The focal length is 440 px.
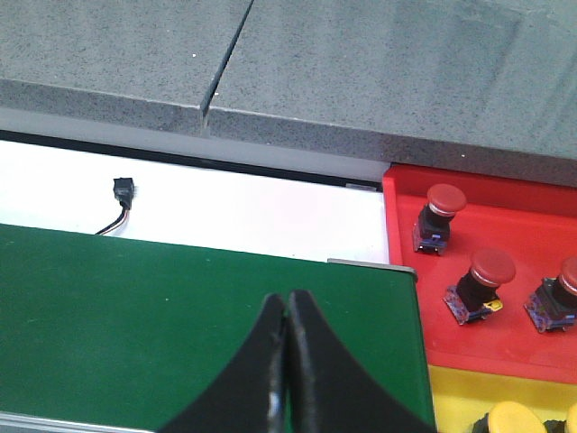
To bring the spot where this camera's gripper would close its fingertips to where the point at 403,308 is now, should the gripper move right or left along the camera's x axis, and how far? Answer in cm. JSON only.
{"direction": "right", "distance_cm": 9.2}

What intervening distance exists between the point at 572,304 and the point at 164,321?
0.352 meters

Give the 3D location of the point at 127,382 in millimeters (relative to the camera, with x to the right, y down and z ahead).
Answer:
(-105, 118, 299)

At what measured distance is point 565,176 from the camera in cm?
49.5

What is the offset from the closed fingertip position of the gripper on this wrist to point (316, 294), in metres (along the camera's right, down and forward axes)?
(0.022, 0.039, 0.244)

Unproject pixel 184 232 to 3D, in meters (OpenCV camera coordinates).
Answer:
(-0.109, 0.028, 0.481)

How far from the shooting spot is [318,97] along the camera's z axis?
1.703 ft

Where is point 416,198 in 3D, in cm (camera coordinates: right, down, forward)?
(16.0, -0.9, 54.6)

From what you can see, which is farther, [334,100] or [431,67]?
[431,67]

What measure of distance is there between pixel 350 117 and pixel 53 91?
0.326 meters

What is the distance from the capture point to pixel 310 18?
67.5 cm

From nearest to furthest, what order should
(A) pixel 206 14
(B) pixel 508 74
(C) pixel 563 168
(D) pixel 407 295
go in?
(D) pixel 407 295 < (C) pixel 563 168 < (B) pixel 508 74 < (A) pixel 206 14

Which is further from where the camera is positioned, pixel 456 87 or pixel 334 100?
pixel 456 87

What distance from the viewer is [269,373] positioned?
7.6 centimetres

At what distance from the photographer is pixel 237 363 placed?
0.080m

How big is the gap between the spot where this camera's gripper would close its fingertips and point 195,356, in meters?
0.222

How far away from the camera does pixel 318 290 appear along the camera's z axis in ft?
1.191

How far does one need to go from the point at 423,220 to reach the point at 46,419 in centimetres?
36.9

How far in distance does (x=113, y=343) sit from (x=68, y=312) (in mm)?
44

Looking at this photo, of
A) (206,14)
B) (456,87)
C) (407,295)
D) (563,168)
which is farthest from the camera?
(206,14)

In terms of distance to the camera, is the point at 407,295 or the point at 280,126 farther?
the point at 280,126

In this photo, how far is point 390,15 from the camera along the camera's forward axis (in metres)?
0.709

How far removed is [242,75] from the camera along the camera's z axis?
53.8cm

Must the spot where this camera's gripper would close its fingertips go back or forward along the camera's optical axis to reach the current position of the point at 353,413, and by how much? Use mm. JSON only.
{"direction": "back", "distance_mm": 52}

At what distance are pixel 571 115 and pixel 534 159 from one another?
0.114 meters

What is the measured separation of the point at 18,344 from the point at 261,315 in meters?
0.287

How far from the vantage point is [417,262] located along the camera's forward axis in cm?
47.5
